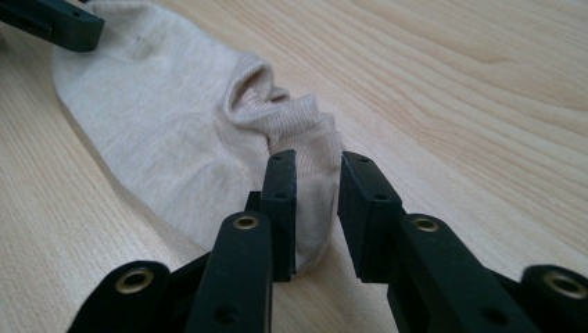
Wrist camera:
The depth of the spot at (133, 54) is 0.16 m.
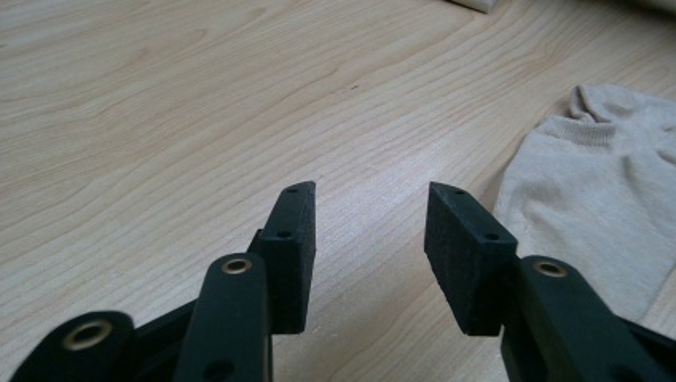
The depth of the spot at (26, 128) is 0.19 m.
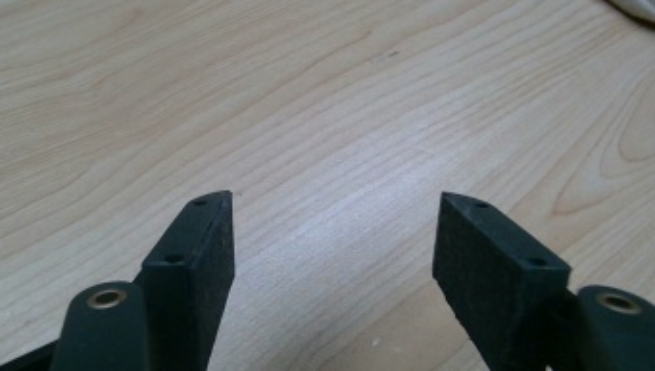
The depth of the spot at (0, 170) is 0.17 m.
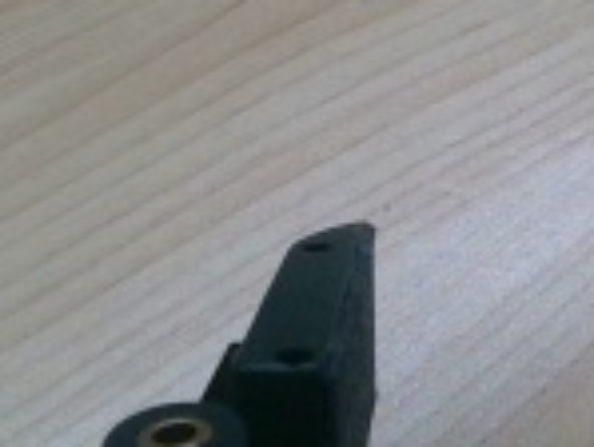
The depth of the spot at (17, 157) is 0.19 m.
